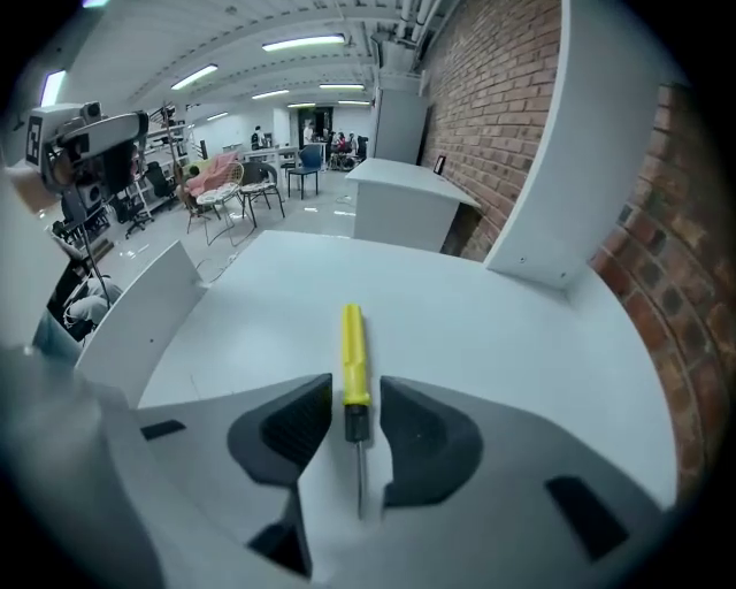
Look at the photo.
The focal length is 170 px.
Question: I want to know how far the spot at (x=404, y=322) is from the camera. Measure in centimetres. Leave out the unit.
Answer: 15.7

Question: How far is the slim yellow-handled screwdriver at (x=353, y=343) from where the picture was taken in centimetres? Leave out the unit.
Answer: 12.2

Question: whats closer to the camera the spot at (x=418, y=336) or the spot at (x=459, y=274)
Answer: spot at (x=418, y=336)

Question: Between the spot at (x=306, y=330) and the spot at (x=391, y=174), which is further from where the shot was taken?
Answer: spot at (x=391, y=174)

